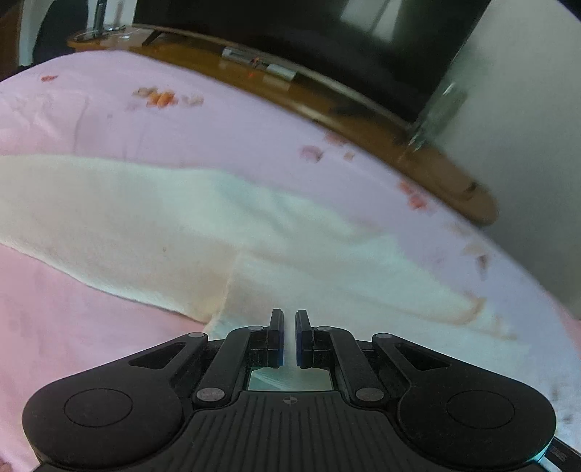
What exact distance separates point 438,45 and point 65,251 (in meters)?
0.86

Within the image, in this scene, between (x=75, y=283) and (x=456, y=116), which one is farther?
(x=456, y=116)

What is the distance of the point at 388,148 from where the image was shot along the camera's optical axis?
2.217 ft

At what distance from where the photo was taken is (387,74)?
616mm

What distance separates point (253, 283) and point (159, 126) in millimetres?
213

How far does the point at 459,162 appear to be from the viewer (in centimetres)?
89.6

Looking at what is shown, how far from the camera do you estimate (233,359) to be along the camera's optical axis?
78mm

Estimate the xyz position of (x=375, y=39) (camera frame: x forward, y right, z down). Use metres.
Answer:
(0.556, 0.232, -0.593)

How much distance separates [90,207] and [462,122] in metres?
1.12

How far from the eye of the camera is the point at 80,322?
0.398 feet

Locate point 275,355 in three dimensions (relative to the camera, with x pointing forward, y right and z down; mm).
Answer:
(99, -6, 39)

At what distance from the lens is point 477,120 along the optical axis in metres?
0.76

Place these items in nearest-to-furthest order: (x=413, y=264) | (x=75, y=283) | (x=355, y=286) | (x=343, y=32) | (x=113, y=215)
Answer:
1. (x=75, y=283)
2. (x=113, y=215)
3. (x=355, y=286)
4. (x=413, y=264)
5. (x=343, y=32)

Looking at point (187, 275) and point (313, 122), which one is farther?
point (313, 122)

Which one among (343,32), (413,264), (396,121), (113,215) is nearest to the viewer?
(113,215)

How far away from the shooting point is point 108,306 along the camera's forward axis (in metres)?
0.14

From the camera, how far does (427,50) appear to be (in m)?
0.52

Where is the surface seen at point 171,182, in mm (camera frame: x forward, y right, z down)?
(210, -102, -60)

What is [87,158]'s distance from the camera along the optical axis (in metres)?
0.19

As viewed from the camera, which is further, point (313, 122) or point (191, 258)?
point (313, 122)

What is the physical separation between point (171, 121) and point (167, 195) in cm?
12.8

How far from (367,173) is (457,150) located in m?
0.81

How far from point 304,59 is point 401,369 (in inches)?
33.84
